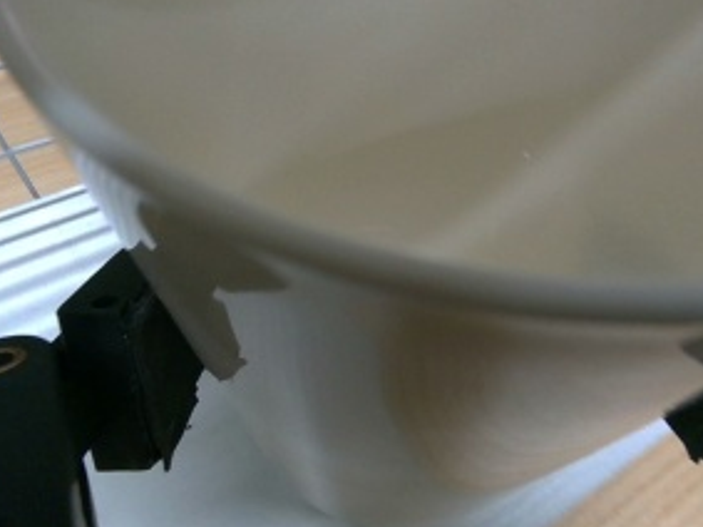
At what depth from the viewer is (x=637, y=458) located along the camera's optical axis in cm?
14.2

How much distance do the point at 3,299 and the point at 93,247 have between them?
2.7 cm

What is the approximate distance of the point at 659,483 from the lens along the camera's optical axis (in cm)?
13.9

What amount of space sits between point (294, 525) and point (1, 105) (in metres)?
0.20

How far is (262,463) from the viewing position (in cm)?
13.3

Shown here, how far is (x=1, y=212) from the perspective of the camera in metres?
0.18

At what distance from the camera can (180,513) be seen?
12.6cm

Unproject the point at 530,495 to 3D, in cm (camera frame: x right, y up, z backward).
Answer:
(4.5, -5.8, -13.4)

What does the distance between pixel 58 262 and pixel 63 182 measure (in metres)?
0.04

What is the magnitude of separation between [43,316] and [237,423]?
6.6 cm

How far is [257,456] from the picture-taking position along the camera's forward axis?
0.440 feet

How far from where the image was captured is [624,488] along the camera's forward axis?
138 millimetres

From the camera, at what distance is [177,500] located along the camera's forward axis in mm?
127

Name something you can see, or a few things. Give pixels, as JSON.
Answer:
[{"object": "cup", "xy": [470, 391]}]

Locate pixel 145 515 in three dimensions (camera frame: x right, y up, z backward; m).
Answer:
(-0.047, -0.057, -0.125)
